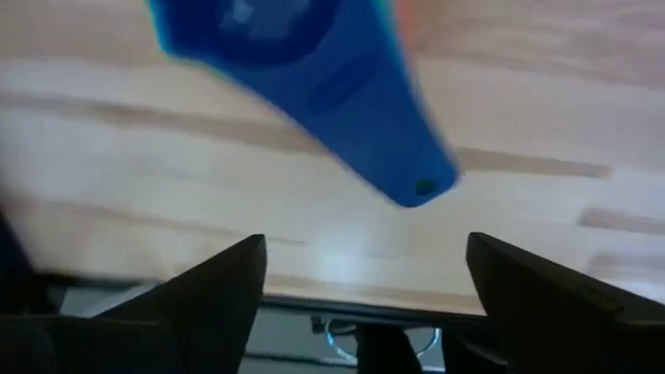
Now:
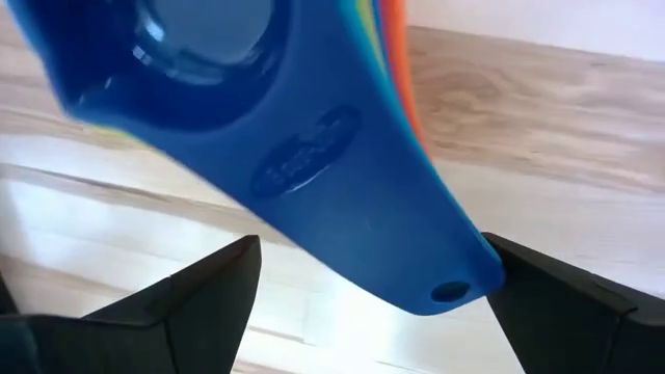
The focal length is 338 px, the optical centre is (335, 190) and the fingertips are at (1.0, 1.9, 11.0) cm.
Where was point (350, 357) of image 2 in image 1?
[344, 255]
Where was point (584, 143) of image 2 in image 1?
[530, 35]
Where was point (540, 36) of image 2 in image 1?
out of view
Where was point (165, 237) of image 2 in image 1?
[177, 155]
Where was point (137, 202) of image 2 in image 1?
[145, 120]
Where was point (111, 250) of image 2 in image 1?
[124, 174]
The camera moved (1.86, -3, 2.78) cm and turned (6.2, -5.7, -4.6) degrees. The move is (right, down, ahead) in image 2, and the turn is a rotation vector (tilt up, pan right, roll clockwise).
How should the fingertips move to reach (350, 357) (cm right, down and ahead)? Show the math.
Match in image 1: (344, 255)
Lens distortion: small
With the camera's turn undone = (344, 255) rotated by (-6.2, 5.7, 4.6) degrees = (372, 296)
Disparity in y = 296 - 357 = -61 px
Pixels from centre = 296 - 190 = 106 px
Depth = (focal length * move down - pixels from centre * move ahead) / disparity = (338 * (-3) - 106 * 2.78) / (-61) = (-1014 - 294.68) / (-61) = -1308.68 / (-61) = 21.5 cm
Right of the camera = (x - centre x) * depth / focal length = (350 - 335) * 21.5 / 338 = 1.0 cm
Down from the camera = (y - centre y) * depth / focal length = (357 - 190) * 21.5 / 338 = 10.6 cm
Offset = (right, down, depth) - fingertips = (1.0, 10.6, 21.5) - (1.0, 1.9, 11.0) = (0.0, 8.7, 10.5) cm
If I closed now, would that point be between the fingertips? no
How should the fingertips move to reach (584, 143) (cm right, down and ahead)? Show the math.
Match in image 1: (530, 35)
Lens distortion: small
With the camera's turn undone = (530, 35) rotated by (-6.2, 5.7, 4.6) degrees = (579, 86)
Disparity in y = 86 - 143 = -57 px
Pixels from centre = 86 - 190 = -104 px
Depth = (focal length * move down - pixels from centre * move ahead) / disparity = (338 * (-3) - (-104) * 2.78) / (-57) = (-1014 - (-289.12)) / (-57) = -724.88 / (-57) = 12.7 cm
Right of the camera = (x - centre x) * depth / focal length = (584 - 335) * 12.7 / 338 = 9.4 cm
Down from the camera = (y - centre y) * depth / focal length = (143 - 190) * 12.7 / 338 = -1.8 cm
Offset = (right, down, depth) - fingertips = (9.4, -1.8, 12.7) - (1.0, 1.9, 11.0) = (8.4, -3.7, 1.7) cm
If I closed now, would that point be between the fingertips? no
